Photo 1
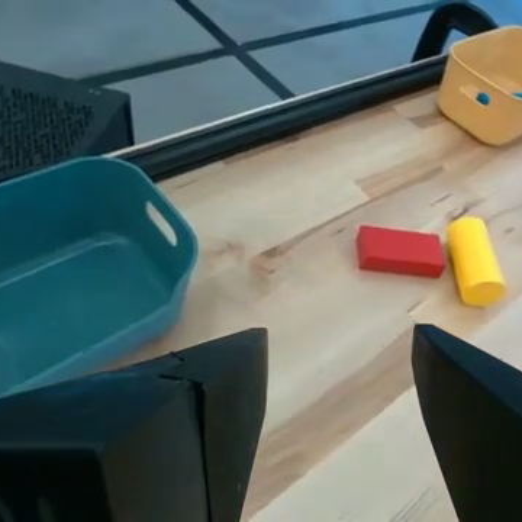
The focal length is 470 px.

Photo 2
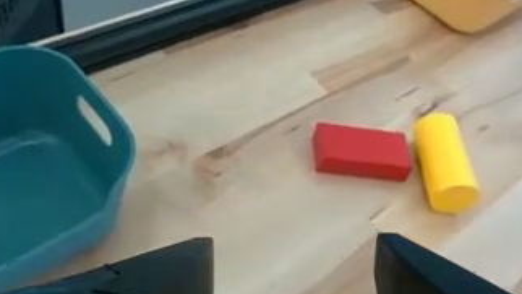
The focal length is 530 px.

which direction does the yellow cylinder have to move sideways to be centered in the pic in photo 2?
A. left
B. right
A. left
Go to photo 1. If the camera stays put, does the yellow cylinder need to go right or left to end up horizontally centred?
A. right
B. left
B. left
